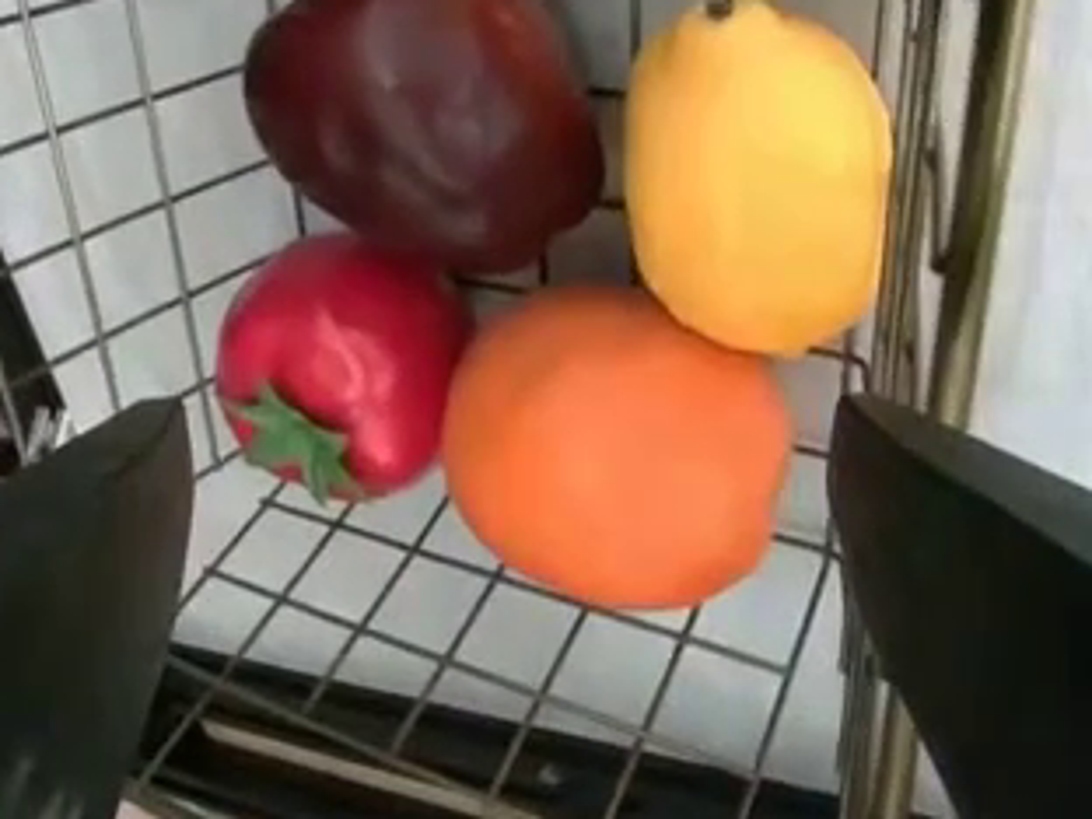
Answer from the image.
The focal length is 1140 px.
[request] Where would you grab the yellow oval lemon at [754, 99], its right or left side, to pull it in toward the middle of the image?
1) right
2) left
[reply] 2)
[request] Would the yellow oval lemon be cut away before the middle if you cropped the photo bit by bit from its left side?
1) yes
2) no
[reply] 2)
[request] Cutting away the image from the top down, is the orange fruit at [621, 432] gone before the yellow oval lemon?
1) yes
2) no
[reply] 2)
